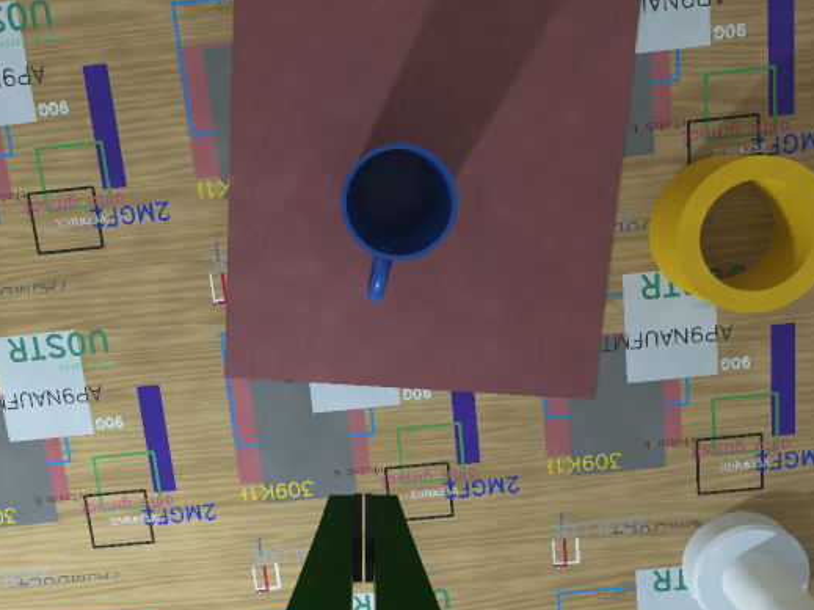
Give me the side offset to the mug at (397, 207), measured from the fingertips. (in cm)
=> 2.5 centimeters right
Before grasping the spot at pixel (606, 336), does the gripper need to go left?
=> no
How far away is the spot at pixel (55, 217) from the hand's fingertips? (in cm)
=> 44.0 centimeters
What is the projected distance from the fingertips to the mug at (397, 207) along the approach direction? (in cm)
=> 36.3 centimeters
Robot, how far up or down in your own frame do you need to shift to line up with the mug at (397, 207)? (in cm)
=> 3.8 centimeters up
